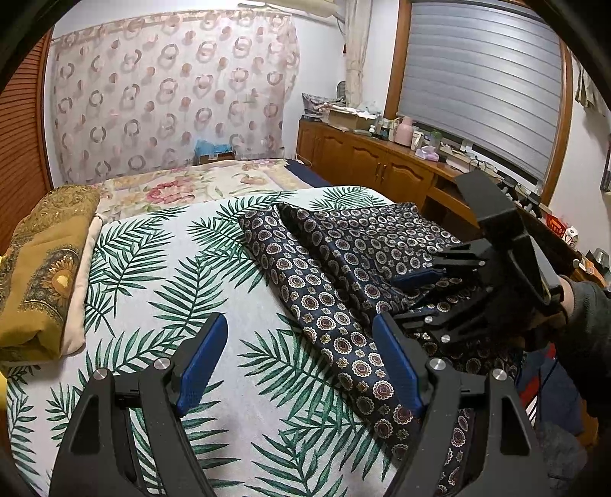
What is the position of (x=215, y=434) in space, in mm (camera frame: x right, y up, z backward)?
(-57, -121, -119)

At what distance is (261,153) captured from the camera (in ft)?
6.920

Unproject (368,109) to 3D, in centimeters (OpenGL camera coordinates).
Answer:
(64.1, 135.4, -179.7)

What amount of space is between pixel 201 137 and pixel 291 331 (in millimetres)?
2080

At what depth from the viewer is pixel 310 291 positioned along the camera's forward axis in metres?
0.213

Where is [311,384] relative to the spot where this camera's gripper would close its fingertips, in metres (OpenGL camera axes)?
(0.010, -0.064, -0.033)

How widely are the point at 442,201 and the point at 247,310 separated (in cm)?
139.4

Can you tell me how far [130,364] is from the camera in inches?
5.57

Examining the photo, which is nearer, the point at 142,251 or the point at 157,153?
the point at 142,251

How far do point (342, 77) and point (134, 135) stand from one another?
6.831ft

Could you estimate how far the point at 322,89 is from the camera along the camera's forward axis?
2007 millimetres

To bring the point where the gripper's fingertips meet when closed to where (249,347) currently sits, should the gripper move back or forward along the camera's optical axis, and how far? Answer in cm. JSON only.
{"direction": "forward", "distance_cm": 5.1}

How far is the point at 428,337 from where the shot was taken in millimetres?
161

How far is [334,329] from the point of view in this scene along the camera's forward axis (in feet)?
0.607

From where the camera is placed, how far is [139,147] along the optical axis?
4.846ft

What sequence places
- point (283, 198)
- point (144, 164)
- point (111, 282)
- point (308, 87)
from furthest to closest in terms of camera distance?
point (308, 87)
point (144, 164)
point (283, 198)
point (111, 282)

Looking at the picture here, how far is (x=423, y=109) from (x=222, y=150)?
174.6cm

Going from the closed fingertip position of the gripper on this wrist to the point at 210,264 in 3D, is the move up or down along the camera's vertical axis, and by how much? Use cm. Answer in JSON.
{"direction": "up", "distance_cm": 2.6}

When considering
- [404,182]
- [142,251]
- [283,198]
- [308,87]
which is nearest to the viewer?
[142,251]

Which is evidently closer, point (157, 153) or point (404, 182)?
point (404, 182)

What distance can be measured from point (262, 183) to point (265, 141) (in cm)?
116.2

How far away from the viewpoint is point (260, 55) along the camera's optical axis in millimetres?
1502

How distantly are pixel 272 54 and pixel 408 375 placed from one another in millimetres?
2400

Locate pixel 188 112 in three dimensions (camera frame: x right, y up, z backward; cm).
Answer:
(-93.3, 120.4, -155.2)

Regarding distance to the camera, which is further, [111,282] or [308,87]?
[308,87]

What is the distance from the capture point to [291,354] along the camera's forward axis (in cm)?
18.3

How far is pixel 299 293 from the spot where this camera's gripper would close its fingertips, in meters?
0.081
